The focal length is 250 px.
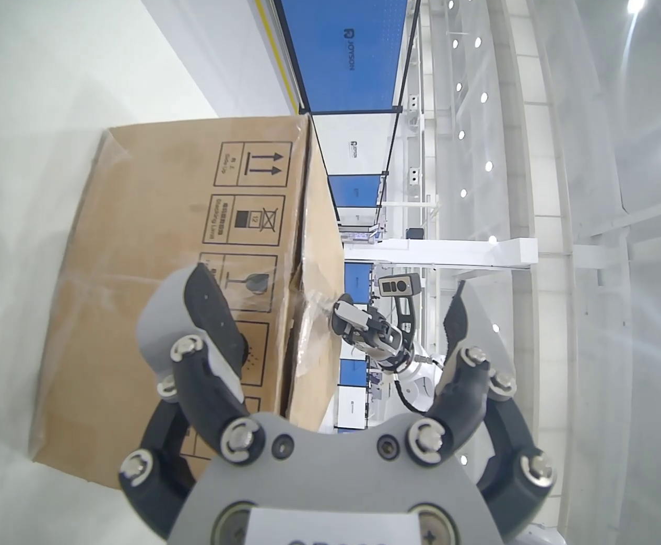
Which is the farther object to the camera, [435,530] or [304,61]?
[304,61]

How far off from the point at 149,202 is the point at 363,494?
184 mm

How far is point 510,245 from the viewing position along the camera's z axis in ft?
13.48

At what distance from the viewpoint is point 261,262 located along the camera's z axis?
14.3 centimetres

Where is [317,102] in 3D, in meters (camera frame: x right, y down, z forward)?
(-0.140, -1.762, 2.527)

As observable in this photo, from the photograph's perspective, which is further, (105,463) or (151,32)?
(151,32)

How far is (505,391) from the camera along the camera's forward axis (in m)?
0.07

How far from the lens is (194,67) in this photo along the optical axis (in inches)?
42.80

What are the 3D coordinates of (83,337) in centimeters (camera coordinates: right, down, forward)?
(-14.6, 3.9, 14.1)

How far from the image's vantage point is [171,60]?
237 millimetres

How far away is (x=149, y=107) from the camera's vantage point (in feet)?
0.70

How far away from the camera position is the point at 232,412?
6.4cm

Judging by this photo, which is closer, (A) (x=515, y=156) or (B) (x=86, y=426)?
(B) (x=86, y=426)

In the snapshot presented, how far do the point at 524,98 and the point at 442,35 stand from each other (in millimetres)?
2541

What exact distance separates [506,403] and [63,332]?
22.5 cm

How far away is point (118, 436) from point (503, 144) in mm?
6094

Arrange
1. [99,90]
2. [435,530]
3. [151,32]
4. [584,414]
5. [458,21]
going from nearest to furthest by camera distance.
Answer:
[435,530] < [99,90] < [151,32] < [584,414] < [458,21]

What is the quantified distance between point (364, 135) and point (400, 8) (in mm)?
1335

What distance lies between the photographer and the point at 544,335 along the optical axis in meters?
3.69

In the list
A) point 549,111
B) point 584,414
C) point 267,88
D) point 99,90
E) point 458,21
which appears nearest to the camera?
point 99,90

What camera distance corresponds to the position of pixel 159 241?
0.488 feet

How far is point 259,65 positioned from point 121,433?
2.24 metres

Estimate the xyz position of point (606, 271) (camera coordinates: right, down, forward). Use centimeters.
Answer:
(373.7, -0.5, 304.1)
